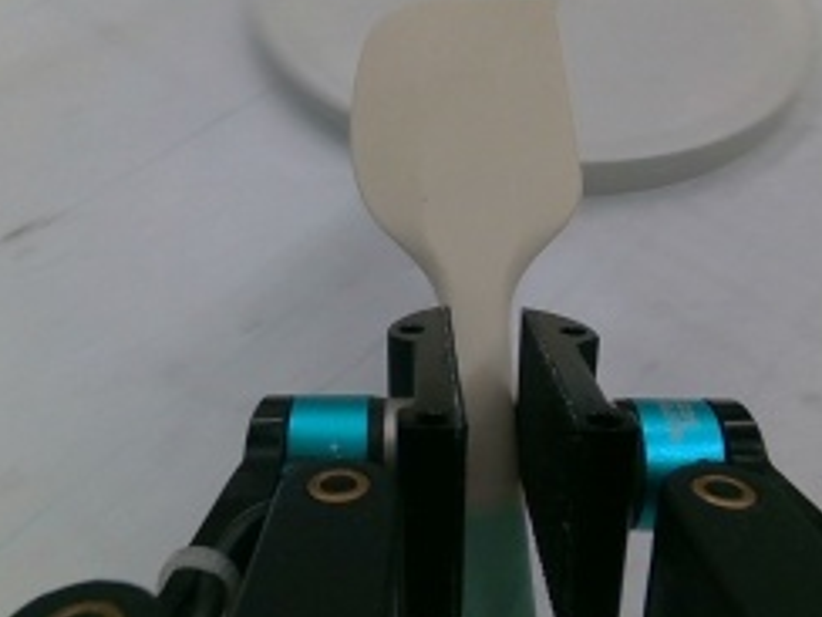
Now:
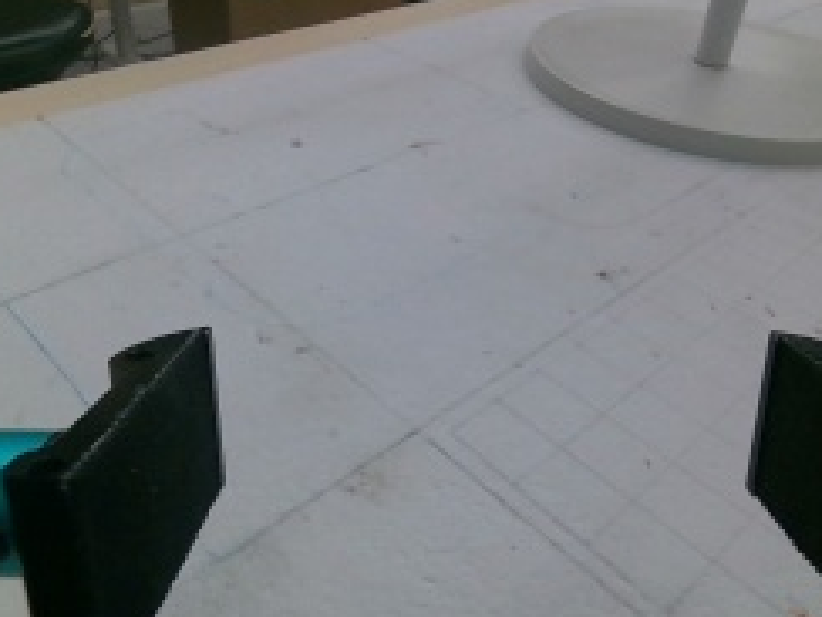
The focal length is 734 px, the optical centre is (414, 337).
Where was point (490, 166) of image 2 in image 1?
[133, 269]
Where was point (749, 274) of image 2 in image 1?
hidden
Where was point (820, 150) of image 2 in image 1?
[676, 161]
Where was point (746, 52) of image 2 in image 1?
out of view
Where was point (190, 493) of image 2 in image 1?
on the gripper
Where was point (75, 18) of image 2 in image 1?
out of view
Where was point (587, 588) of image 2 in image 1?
out of view
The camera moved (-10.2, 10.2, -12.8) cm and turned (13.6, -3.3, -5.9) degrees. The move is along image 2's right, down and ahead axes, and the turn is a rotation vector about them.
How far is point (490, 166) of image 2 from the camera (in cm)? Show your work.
In image 1: (133, 269)
Lens distortion: small
With the camera's turn undone = (133, 269) rotated by (-13.6, 3.3, 5.9) degrees = (179, 417)
Parallax in x = 179 - 490 = -311 px
Pixels from centre = 179 - 414 = -235 px
Depth = (focal length * move right - pixels from centre * move ahead) / parallax = (734 * (-10.2) - (-235) * (-12.8)) / (-311) = (-7486.8 - 3008) / (-311) = -10494.8 / (-311) = 33.7 cm
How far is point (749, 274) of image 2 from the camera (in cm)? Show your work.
In image 1: hidden, so can't triangulate
Estimated depth: about 28.0 cm
